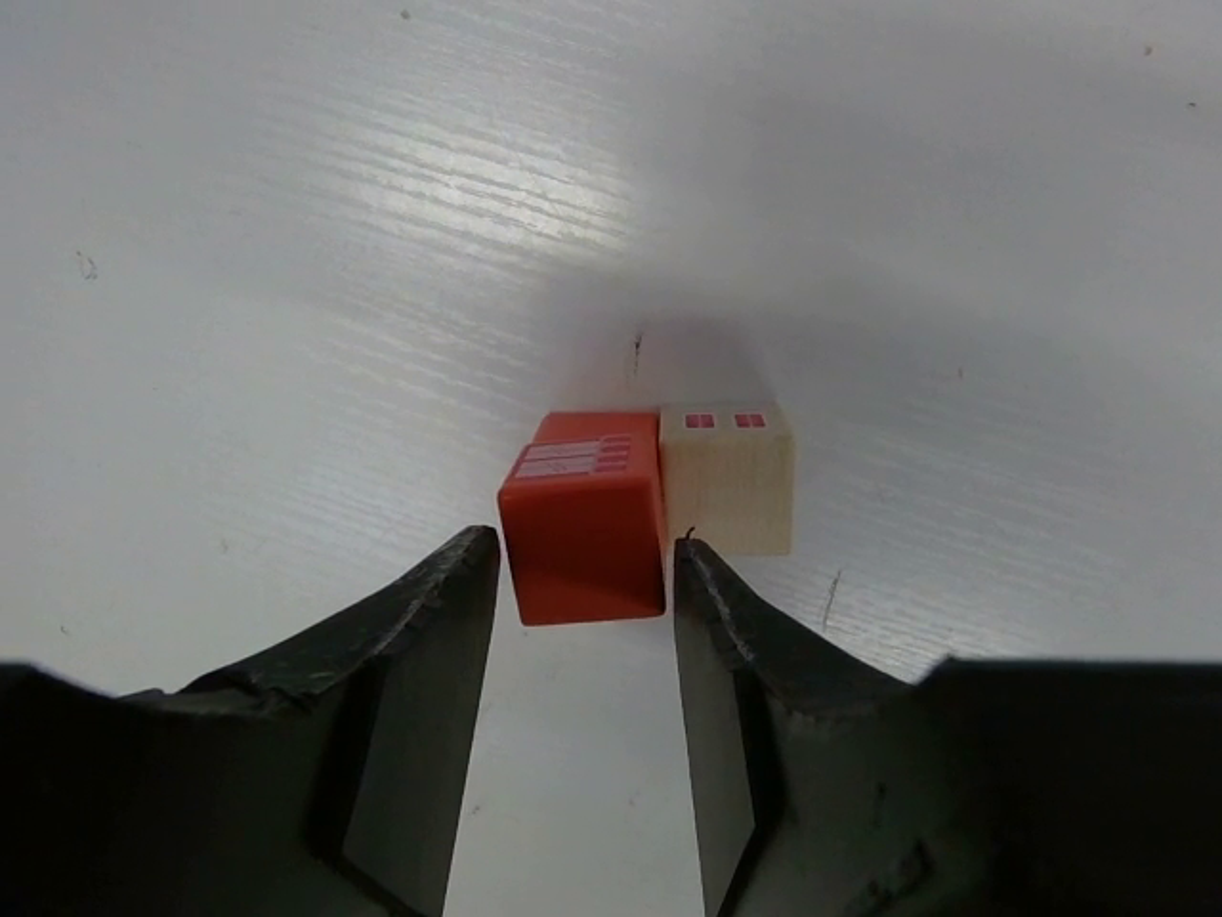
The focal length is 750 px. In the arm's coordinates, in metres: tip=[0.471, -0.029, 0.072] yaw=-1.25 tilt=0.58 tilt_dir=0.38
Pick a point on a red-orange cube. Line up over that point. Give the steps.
Red-orange cube: pixel (583, 516)
Where the gripper would land: (580, 549)
Offset right in the picture ≈ 0.001 m
Offset up in the picture ≈ 0.009 m
Picture right, in the arm's axes = (cos(yaw), sin(yaw)) = (cos(-1.25), sin(-1.25)) = (0.315, -0.949)
Picture up, in the arm's axes = (-sin(yaw), cos(yaw)) = (0.949, 0.315)
Move = offset right × picture right + offset up × picture up = 0.001 × (0.315, -0.949) + 0.009 × (0.949, 0.315) = (0.009, 0.002) m
New position = tip + move = (0.471, -0.029) + (0.009, 0.002) = (0.480, -0.027) m
Length of the move = √(0.009² + 0.002²) = 0.009 m
Already lined up (within 0.02 m)? 0.009 < 0.02, so yes
